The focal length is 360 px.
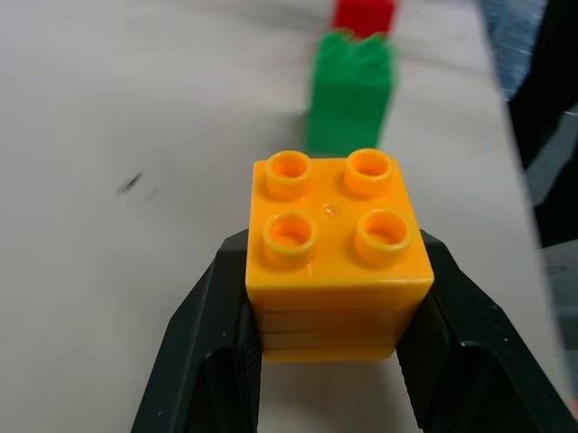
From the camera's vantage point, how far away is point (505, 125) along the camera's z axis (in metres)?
0.181

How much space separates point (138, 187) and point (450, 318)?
4.62 inches

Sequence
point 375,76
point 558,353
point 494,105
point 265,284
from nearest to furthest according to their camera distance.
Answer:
point 265,284 < point 558,353 < point 375,76 < point 494,105

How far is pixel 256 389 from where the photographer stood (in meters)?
0.071

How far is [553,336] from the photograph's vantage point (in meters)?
0.106

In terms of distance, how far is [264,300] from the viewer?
0.066m

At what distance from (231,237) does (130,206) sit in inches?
2.44

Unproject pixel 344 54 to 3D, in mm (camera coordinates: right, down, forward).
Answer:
(21, -63, 136)

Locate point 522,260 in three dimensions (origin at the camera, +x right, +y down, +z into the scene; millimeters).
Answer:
(83, 15, 126)

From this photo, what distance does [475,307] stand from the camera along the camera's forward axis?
6.4 cm

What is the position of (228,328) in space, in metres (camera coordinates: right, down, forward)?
(-0.010, 0.019, 0.060)

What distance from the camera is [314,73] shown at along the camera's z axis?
0.425ft

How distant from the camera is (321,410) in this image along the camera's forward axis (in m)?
0.077

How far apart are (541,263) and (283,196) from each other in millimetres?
105

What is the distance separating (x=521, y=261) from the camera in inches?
4.93

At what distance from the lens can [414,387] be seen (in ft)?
0.234

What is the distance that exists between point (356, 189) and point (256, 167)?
0.023 meters

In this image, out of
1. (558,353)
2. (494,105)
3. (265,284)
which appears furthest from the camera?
(494,105)

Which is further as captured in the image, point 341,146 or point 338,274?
point 341,146

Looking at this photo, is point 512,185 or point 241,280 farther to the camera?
point 512,185

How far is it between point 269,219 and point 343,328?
28 mm

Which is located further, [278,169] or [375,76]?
[375,76]

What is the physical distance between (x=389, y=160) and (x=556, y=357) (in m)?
0.079
